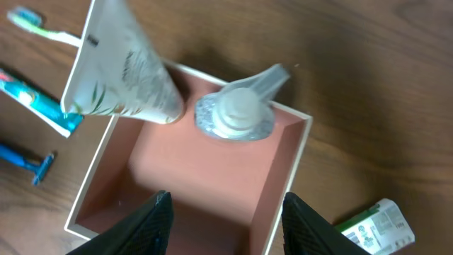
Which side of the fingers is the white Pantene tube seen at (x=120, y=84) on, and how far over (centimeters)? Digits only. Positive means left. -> +6.8
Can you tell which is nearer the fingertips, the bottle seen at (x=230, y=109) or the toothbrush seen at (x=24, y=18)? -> bottle
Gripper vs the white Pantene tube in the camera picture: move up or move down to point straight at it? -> up
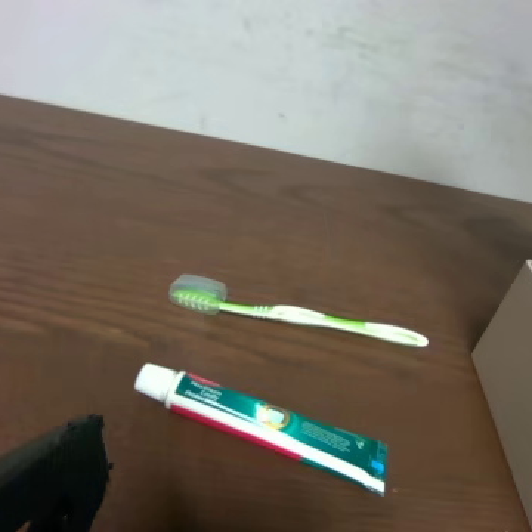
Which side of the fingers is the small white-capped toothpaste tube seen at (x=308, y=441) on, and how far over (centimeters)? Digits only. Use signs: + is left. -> +1.0
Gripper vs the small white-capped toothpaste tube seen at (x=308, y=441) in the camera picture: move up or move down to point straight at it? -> down
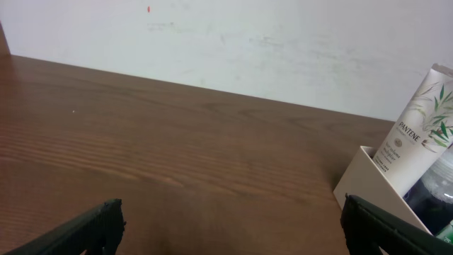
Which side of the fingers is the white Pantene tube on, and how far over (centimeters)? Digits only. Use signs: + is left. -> -19.7
